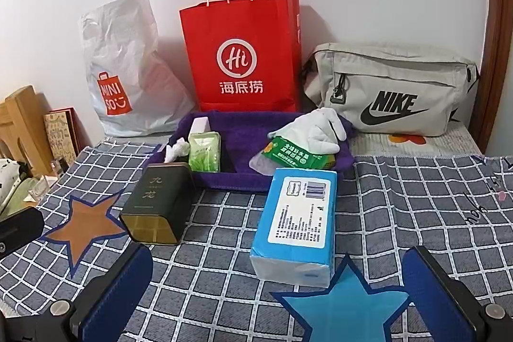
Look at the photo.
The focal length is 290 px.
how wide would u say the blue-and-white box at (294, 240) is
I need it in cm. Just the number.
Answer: 8.8
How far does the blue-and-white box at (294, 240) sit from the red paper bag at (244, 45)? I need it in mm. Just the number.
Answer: 401
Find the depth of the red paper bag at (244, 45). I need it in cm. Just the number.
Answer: 54.7
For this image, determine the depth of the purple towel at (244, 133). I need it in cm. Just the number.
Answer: 61.7
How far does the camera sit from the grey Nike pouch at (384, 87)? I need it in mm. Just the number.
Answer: 536
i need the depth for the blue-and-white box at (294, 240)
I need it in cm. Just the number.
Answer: 31.8
